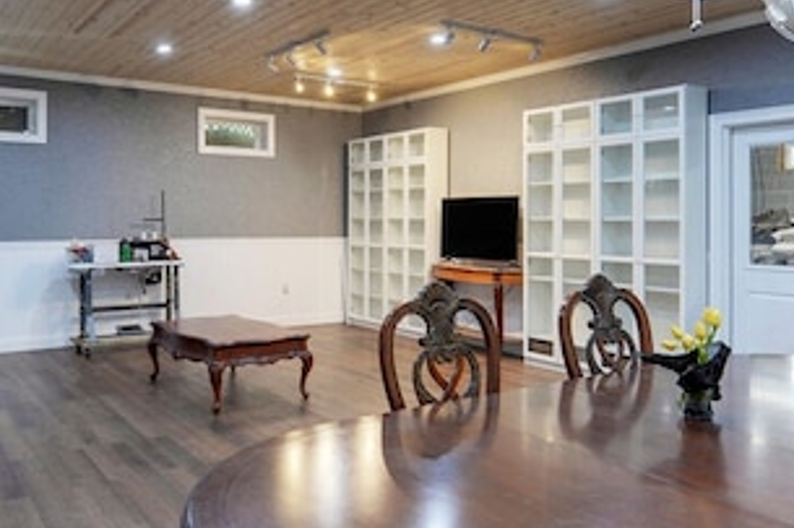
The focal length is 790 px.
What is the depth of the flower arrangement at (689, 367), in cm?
203.1
